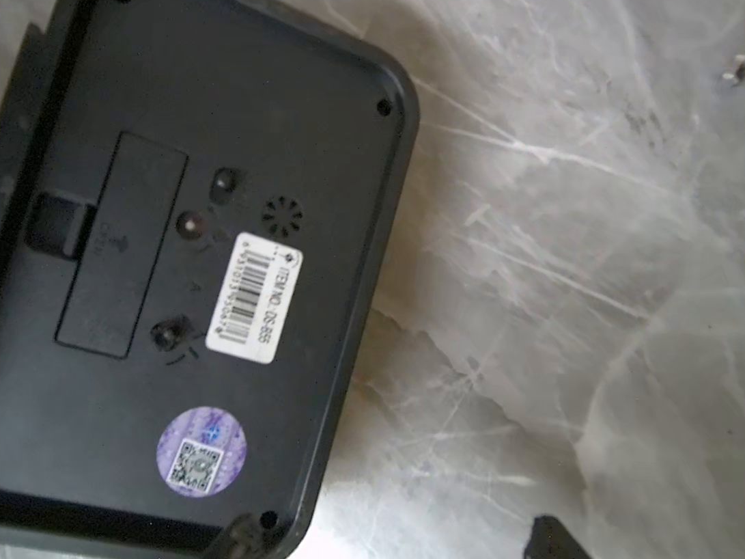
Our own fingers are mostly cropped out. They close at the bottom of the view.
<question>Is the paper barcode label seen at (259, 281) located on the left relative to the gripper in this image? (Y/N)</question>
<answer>Y</answer>
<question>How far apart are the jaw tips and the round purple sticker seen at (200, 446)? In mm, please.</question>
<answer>Approximately 65 millimeters.</answer>
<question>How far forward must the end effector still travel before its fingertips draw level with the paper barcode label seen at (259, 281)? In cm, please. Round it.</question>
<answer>6 centimeters or so.</answer>
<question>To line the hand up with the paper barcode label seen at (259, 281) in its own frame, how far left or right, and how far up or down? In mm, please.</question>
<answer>Go 40 millimeters left and 26 millimeters up.</answer>
